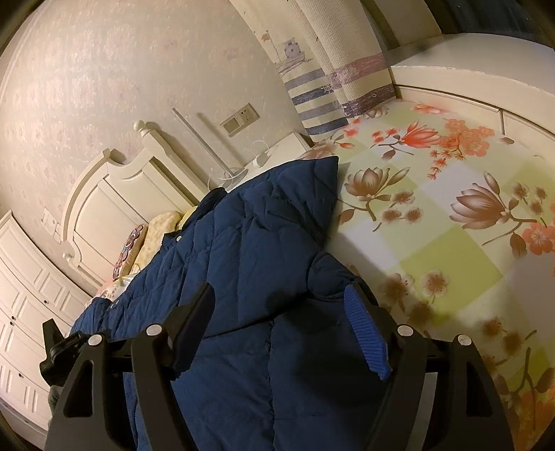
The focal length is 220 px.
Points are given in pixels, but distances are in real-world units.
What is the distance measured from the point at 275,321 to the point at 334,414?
7.1cm

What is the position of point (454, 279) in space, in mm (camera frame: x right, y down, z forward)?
(108, 32, 100)

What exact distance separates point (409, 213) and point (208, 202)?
0.318 m

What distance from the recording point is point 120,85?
0.719 m

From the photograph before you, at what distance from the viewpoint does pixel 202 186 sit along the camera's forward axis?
3.526ft

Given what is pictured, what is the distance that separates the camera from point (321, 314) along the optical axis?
4.72 inches

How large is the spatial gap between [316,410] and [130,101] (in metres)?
1.257

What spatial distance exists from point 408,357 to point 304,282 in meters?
0.086

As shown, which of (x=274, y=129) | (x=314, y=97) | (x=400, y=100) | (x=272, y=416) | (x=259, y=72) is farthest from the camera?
(x=274, y=129)

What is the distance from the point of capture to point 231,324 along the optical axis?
151 millimetres

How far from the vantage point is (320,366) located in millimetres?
99

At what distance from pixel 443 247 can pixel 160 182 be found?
46.65 inches

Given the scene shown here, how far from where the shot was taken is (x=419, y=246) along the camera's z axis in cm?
13.1

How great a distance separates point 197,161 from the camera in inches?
40.48

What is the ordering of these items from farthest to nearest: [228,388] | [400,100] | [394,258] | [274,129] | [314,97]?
[274,129] > [314,97] > [400,100] > [394,258] > [228,388]

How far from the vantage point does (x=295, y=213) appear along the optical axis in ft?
0.668

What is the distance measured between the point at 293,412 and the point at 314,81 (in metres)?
0.743

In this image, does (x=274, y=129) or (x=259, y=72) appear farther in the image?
(x=274, y=129)

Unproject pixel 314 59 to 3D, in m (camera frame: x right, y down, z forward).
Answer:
(0.109, -0.505, 0.523)

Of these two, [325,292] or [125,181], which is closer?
[325,292]

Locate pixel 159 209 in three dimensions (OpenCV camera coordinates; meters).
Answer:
(-0.669, -0.096, 1.116)

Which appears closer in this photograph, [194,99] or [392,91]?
[392,91]

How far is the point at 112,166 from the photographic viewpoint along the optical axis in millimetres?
922
